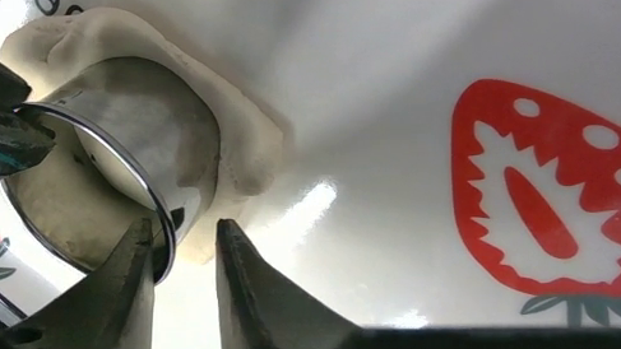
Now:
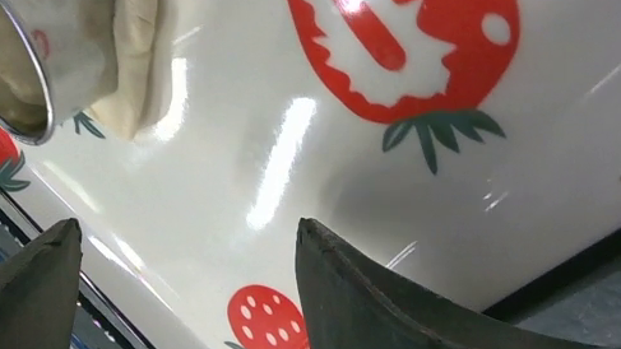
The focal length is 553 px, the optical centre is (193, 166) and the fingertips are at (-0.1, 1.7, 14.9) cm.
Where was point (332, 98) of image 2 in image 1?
[475, 265]
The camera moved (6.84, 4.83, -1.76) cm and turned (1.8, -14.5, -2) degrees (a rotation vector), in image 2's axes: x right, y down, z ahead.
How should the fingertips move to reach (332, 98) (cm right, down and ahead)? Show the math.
Match in image 1: (475, 265)
Lens distortion: small
Without the rotation = (475, 265) rotated by (-1.8, 14.5, 2) degrees = (681, 318)
Disparity in x = 681 − 332 = 349 px
Pixels from centre = 681 − 193 = 488 px
Depth = (focal length × move right − pixels from centre × move ahead) / disparity = (553 × 6.84 − 488 × (-1.76)) / 349 = (3782.52 − (-858.88)) / 349 = 4641.4 / 349 = 13.3 cm
Right of the camera = (x − centre x) × depth / focal length = (332 − 193) × 13.3 / 553 = 3.3 cm
Down from the camera = (y − centre y) × depth / focal length = (98 − 166) × 13.3 / 553 = -1.6 cm
From the fingertips = (right, down, depth) − fingertips = (3.3, -1.6, 13.3) − (-0.1, 1.7, 14.9) = (3.4, -3.3, -1.6) cm
Between the fingers? no
